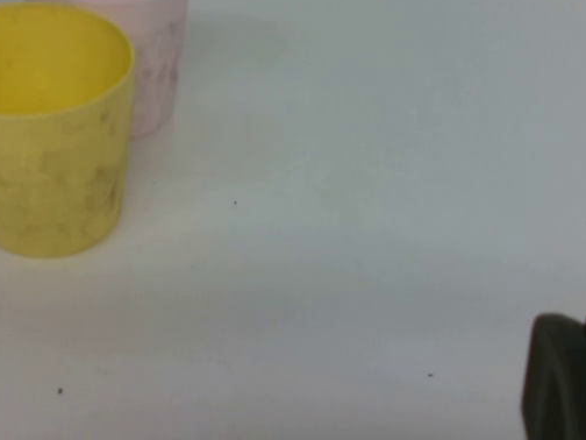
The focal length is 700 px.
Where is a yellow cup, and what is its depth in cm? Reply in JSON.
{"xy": [33, 126], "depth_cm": 23.5}
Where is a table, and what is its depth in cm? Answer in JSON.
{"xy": [395, 114], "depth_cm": 40.2}
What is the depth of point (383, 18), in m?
0.487
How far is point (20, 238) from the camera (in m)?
0.281
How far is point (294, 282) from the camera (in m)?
0.301
